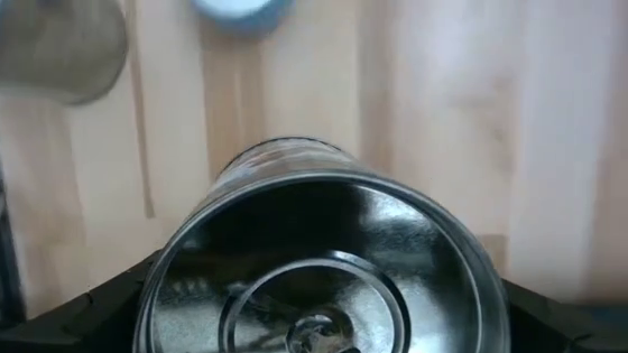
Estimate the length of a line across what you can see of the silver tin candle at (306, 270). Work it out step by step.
Physical span: about 6.6 cm
Edges: (150, 270), (493, 270)
Apparent span = 493 - 150 = 343 px
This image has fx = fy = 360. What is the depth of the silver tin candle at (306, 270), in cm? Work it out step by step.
Depth = focal length * physical span / apparent span = 360 * 6.6 / 343 = 6.9 cm
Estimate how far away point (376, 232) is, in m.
0.069
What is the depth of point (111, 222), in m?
0.237
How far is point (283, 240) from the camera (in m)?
0.069
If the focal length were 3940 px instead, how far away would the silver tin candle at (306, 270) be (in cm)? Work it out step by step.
Depth = focal length * physical span / apparent span = 3940 * 6.6 / 343 = 75.8 cm
